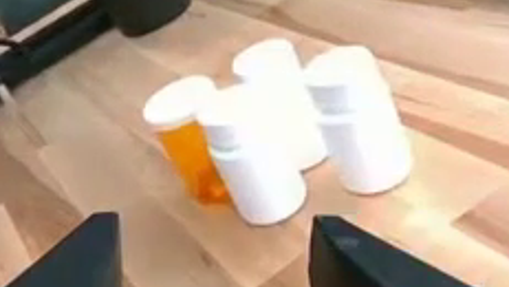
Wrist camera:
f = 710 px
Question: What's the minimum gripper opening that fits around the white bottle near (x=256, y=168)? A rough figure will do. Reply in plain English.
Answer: Width-wise, the white bottle near (x=256, y=168) comes in at 0.03 m.

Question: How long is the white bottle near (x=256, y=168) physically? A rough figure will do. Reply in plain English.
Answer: Tip to tip, the white bottle near (x=256, y=168) measures about 0.08 m.

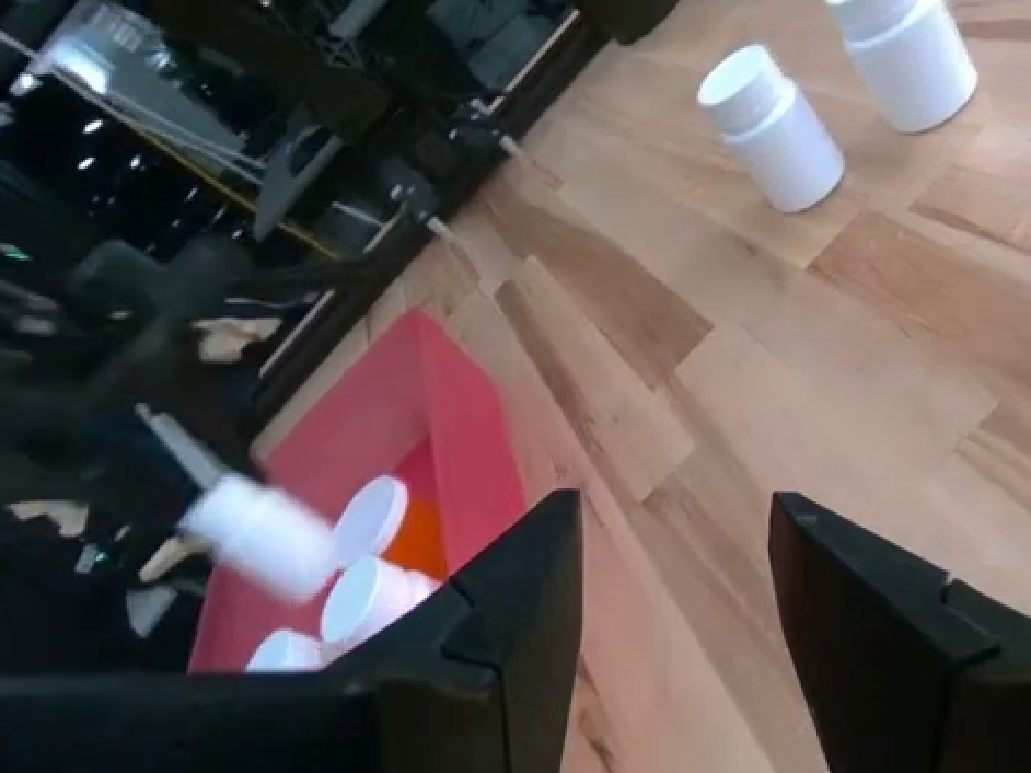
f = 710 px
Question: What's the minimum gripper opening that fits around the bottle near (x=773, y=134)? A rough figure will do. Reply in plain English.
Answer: Width-wise, the bottle near (x=773, y=134) comes in at 0.04 m.

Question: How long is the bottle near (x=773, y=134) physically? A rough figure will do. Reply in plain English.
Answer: Tip to tip, the bottle near (x=773, y=134) measures about 0.08 m.

